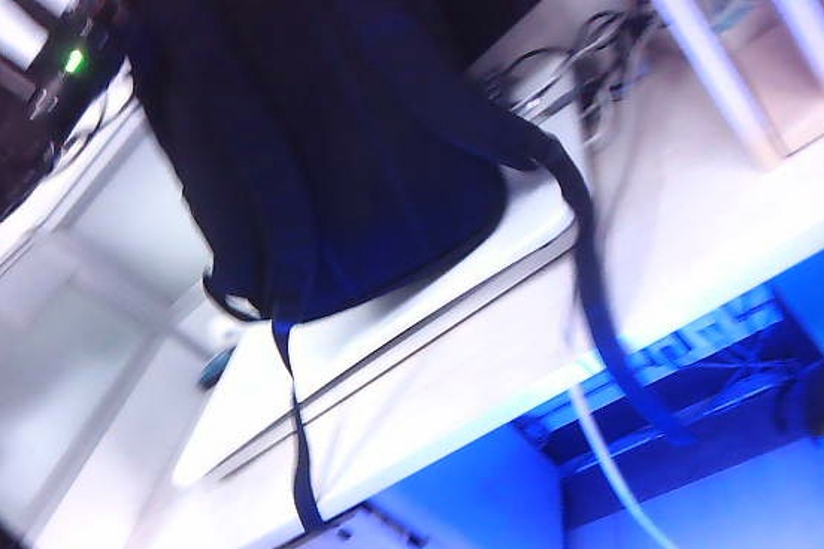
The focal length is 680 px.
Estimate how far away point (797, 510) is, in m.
1.122
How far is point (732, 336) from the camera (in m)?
1.299
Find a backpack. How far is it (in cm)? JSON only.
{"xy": [327, 135], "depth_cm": 63.0}
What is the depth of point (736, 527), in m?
1.182
